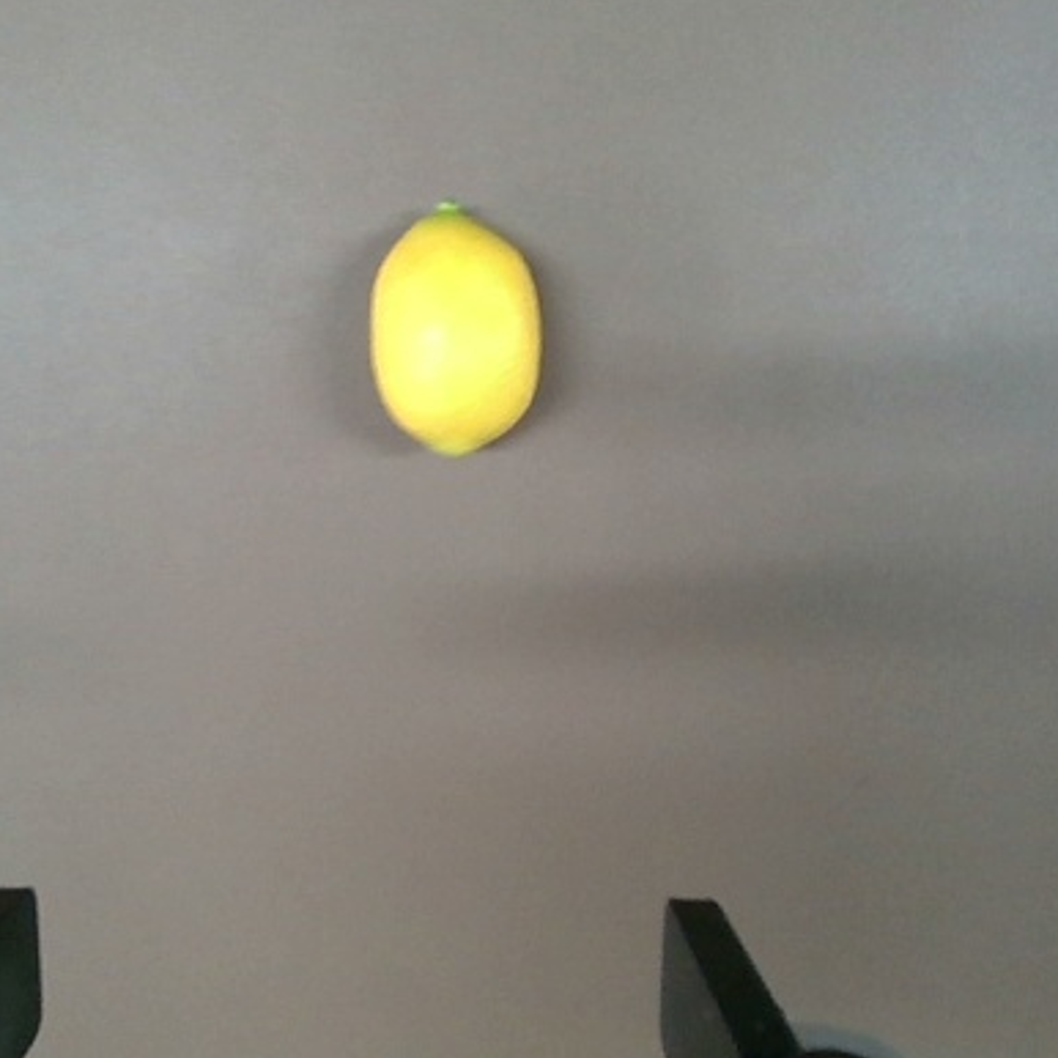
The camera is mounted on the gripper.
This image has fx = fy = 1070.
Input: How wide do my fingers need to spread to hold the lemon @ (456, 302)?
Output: 2.4 in
